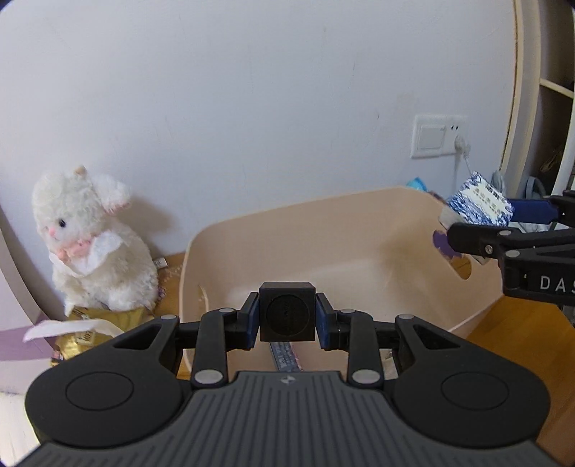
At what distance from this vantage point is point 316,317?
0.133 meters

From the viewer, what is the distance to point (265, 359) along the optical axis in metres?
0.288

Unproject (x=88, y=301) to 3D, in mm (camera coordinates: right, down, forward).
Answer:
(-284, 94, 296)

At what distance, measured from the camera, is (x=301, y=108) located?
36.9cm

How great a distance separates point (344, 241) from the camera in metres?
0.356

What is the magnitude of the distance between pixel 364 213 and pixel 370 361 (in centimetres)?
28.8

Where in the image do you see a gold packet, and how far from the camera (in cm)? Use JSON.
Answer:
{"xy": [78, 344], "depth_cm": 21.7}

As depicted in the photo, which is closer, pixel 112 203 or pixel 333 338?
pixel 333 338

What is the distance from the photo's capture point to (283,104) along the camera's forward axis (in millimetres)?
357

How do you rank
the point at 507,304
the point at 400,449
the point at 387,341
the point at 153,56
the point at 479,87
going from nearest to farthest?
1. the point at 400,449
2. the point at 387,341
3. the point at 153,56
4. the point at 507,304
5. the point at 479,87

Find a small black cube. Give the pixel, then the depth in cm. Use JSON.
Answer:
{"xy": [288, 311], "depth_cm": 13.8}

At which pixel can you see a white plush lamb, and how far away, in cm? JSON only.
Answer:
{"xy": [90, 237], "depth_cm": 26.7}

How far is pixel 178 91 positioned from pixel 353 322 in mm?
350

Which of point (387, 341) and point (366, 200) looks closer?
point (387, 341)

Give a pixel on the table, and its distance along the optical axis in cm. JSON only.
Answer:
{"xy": [503, 331], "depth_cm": 25.8}

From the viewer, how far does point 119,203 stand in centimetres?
27.7

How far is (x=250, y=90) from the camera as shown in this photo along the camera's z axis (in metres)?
0.332

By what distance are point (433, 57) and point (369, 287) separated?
430 mm

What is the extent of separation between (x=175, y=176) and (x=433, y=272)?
393mm

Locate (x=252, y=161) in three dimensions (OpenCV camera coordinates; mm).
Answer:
(-55, -112, 396)

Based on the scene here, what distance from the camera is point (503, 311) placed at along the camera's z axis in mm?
281
